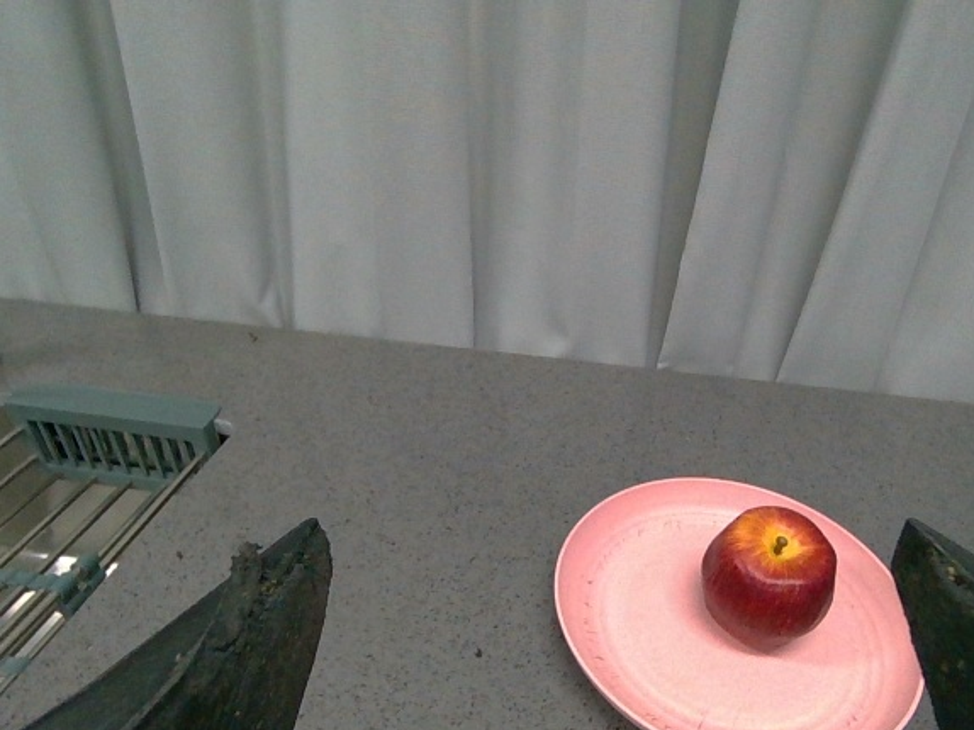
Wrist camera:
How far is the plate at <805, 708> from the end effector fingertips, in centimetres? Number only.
35.4
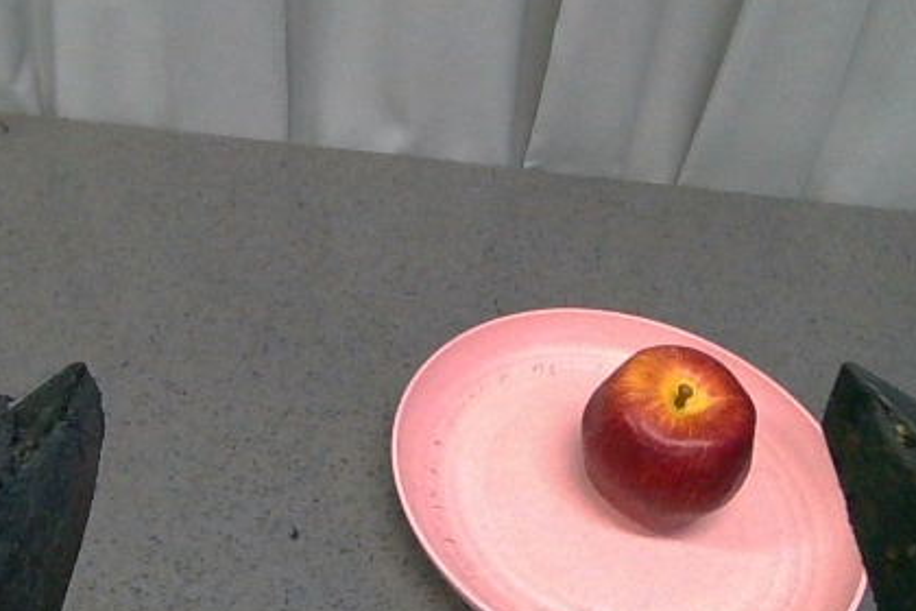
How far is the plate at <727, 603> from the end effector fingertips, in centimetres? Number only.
35.7
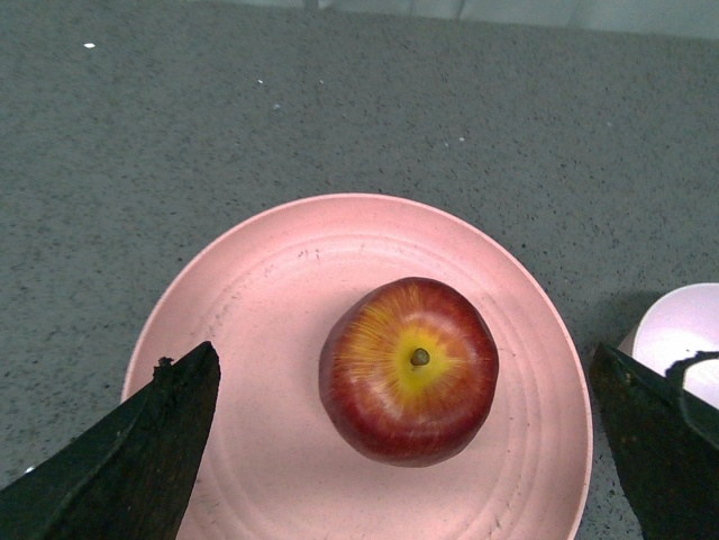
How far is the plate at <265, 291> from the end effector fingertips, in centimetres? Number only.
16.7
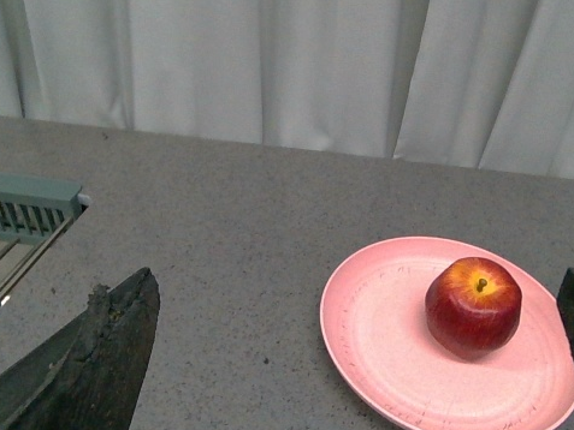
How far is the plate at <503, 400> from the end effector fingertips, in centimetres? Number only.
35.5
